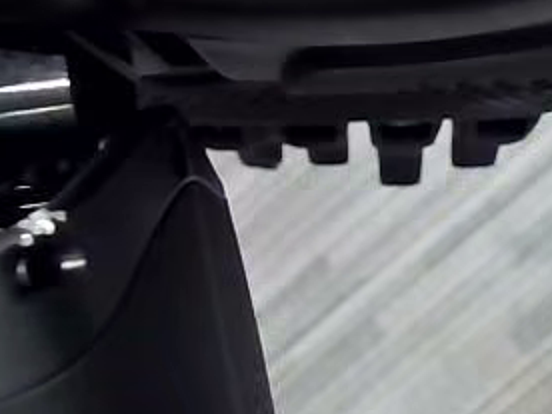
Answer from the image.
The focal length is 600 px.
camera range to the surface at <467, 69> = 73 millimeters
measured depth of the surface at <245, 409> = 88 millimeters
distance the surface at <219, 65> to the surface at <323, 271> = 592 millimeters
